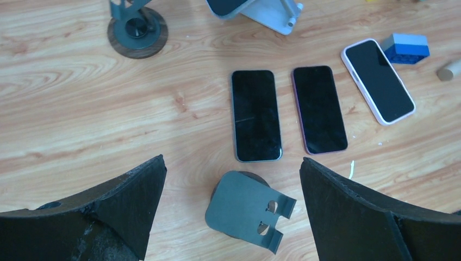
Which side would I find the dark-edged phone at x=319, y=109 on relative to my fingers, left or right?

Right.

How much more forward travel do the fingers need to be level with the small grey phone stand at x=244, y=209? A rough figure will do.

Around 2 cm.

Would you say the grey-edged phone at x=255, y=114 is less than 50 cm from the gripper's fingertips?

Yep.

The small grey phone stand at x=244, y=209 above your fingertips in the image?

Nope.

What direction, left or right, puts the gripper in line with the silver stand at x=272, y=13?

Right.

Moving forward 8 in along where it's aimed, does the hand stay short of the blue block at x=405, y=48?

Yep.

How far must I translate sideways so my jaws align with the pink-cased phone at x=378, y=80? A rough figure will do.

25 cm to the right.

